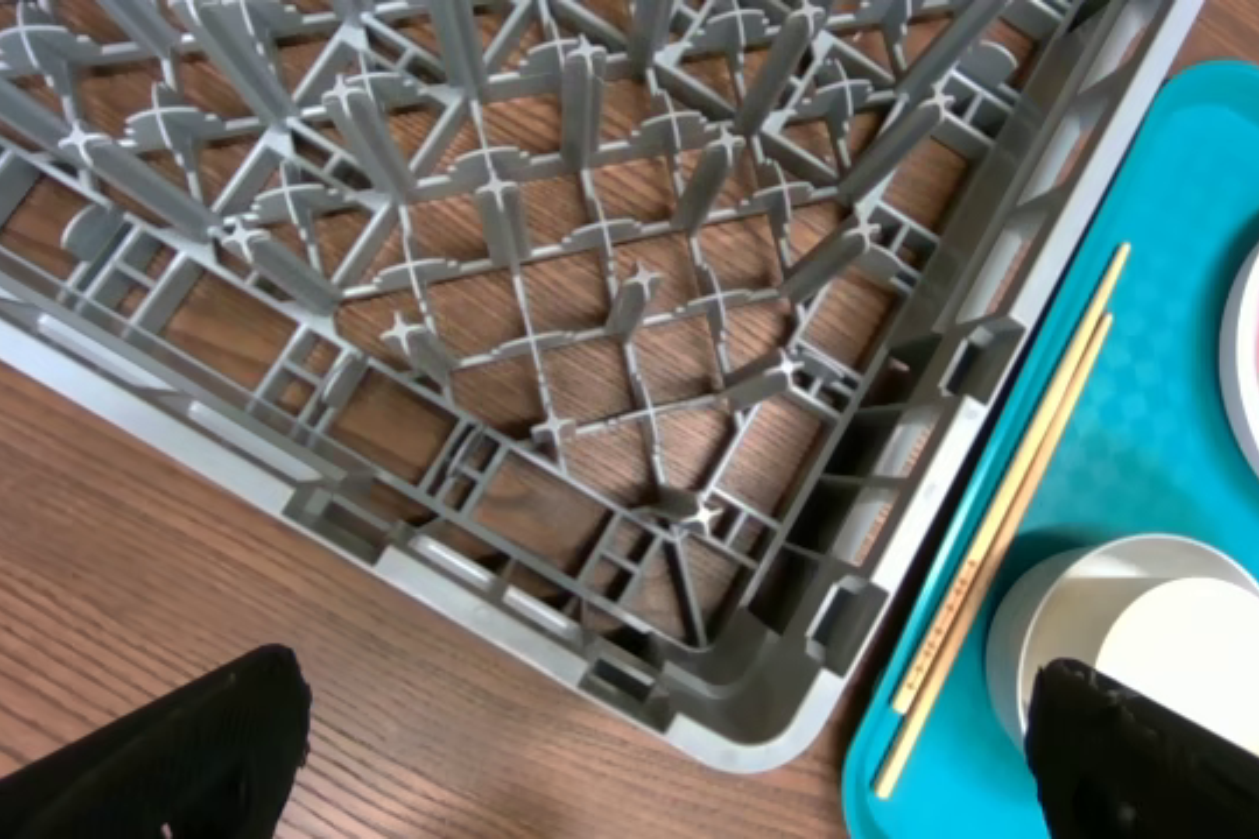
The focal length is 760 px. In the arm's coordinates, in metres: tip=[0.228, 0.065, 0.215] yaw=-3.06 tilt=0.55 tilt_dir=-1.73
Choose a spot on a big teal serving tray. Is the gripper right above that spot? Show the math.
Big teal serving tray: at (1241, 143)
Going straight down, the gripper lands at: (588, 545)
Offset right in the picture ~ 0.314 m
Offset up in the picture ~ 0.196 m
Picture right, in the arm's axes = (cos(yaw), sin(yaw)) = (cos(-3.06), sin(-3.06)) = (-0.997, -0.082)
Picture up, in the arm's axes = (-sin(yaw), cos(yaw)) = (0.082, -0.997)
Move = offset right * picture right + offset up * picture up = 0.314 * (-0.997, -0.082) + 0.196 * (0.082, -0.997) = (-0.297, -0.221) m
New position = tip + move = (0.228, 0.065) + (-0.297, -0.221) = (-0.069, -0.156) m
Distance to move = sqrt((-0.297)**2 + (-0.221)**2) = 0.370 m
Lined up (within 0.02 m)? 0.370 >= 0.02, so no
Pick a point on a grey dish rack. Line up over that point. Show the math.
Grey dish rack: at (728, 684)
Going straight down, the gripper lands at: (588, 545)
Offset right in the picture ~ 0.048 m
Offset up in the picture ~ -0.043 m
Picture right, in the arm's axes = (cos(yaw), sin(yaw)) = (cos(-3.06), sin(-3.06)) = (-0.997, -0.082)
Picture up, in the arm's axes = (-sin(yaw), cos(yaw)) = (0.082, -0.997)
Move = offset right * picture right + offset up * picture up = 0.048 * (-0.997, -0.082) + (-0.043) * (0.082, -0.997) = (-0.051, 0.039) m
New position = tip + move = (0.228, 0.065) + (-0.051, 0.039) = (0.177, 0.104) m
Distance to move = sqrt((-0.051)**2 + 0.039**2) = 0.064 m
Lined up already (within 0.02 m)? 0.064 >= 0.02, so no
